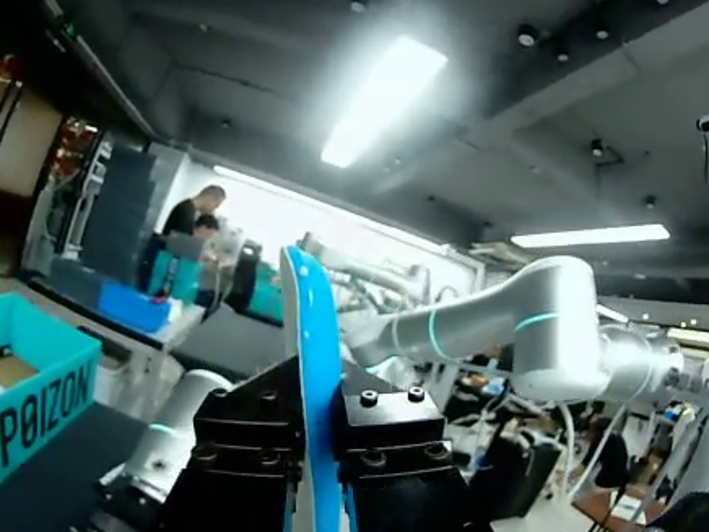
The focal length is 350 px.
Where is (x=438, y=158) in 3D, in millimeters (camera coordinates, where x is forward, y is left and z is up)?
(3209, -842, 1037)

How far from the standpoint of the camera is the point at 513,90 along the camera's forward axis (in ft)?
6.50

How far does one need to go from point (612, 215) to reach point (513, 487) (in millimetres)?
2985

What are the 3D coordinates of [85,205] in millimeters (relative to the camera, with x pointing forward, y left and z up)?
(3001, 3055, 637)

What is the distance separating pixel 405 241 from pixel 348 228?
32.87 inches

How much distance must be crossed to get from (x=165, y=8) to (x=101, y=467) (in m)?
3.36

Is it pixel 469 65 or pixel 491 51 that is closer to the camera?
pixel 491 51

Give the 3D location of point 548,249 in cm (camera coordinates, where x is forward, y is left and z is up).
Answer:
(429.7, -274.9, 17.5)

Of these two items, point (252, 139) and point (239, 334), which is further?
point (252, 139)

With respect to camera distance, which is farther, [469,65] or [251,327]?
[251,327]

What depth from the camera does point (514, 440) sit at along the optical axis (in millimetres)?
1710

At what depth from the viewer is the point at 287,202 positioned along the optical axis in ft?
15.07

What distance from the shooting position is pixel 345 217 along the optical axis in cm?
476.1

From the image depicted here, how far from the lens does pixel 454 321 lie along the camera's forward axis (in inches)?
20.44

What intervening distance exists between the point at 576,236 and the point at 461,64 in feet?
7.49

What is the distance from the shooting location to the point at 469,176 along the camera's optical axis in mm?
3594

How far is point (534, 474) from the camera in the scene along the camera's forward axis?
1656 mm

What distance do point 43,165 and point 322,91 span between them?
3.53m

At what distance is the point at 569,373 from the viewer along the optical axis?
0.34 meters

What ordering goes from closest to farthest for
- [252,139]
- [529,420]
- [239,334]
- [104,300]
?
[104,300] → [529,420] → [239,334] → [252,139]

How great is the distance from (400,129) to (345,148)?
70.5 cm

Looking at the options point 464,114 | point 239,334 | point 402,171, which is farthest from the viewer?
point 402,171

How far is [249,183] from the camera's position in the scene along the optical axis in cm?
449.1
